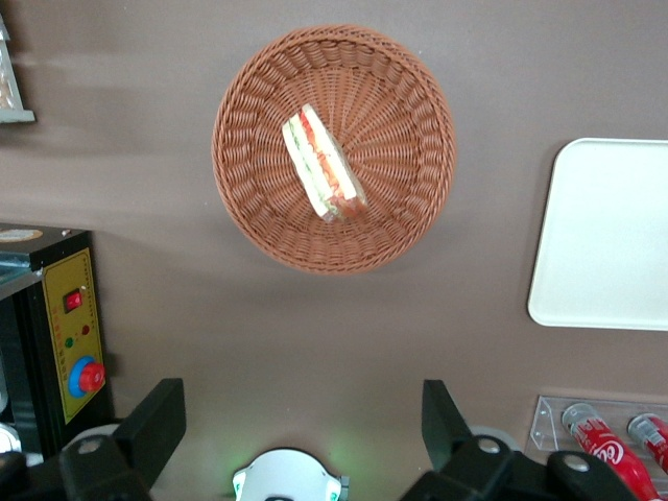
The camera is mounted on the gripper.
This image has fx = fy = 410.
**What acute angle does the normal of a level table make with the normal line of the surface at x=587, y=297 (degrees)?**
1°.

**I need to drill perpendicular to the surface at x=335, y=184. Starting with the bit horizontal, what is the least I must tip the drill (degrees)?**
52°.

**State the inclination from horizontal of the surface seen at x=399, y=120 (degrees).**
5°.

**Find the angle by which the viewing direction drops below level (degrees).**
73°.

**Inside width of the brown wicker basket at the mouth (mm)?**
274 millimeters.

